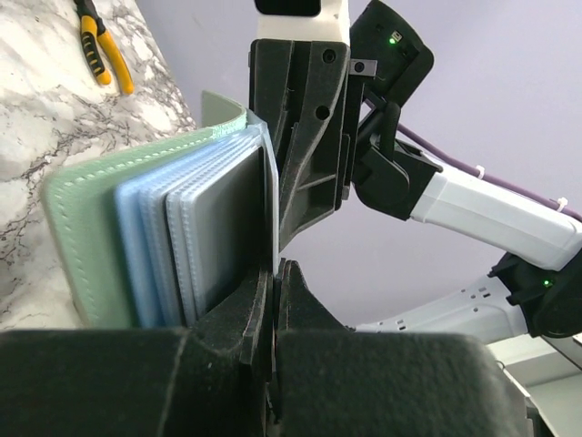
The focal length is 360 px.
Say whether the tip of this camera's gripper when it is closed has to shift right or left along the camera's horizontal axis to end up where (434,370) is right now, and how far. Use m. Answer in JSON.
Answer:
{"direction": "right", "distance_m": 0.019}

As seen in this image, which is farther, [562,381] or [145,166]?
[562,381]

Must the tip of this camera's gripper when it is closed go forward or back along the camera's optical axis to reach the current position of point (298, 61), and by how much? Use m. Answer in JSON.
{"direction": "forward", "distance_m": 0.047}

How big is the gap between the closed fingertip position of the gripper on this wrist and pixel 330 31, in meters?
0.135

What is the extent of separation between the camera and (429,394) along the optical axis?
0.030 metres

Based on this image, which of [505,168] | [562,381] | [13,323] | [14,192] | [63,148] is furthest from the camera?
[562,381]

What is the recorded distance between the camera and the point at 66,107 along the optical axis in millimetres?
326

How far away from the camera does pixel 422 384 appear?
31 mm

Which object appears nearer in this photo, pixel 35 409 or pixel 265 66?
pixel 35 409

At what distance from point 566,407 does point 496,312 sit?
2.780 meters

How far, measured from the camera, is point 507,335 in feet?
1.304

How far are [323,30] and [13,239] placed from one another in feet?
0.769

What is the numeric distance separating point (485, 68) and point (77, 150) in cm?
61.0

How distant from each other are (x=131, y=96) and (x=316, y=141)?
0.358 metres

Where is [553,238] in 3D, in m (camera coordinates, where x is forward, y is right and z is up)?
(0.345, 0.254, -0.016)

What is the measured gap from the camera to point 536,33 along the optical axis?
56.1cm

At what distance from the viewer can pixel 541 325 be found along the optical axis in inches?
14.70

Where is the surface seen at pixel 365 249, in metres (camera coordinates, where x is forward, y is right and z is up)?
(0.740, 0.147, -0.056)

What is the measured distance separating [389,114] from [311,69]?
0.121 meters

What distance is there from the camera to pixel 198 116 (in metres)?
0.656

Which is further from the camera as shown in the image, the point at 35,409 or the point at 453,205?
the point at 453,205

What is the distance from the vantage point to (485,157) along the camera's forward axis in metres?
0.641

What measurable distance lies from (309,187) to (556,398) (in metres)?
3.163

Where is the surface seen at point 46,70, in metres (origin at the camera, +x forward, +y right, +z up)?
(0.319, -0.224, 0.138)

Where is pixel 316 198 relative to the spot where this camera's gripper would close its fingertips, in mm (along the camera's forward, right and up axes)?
(75, 21, 34)

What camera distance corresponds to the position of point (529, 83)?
0.589m

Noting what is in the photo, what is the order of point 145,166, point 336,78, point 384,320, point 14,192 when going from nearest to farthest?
point 145,166 → point 336,78 → point 14,192 → point 384,320
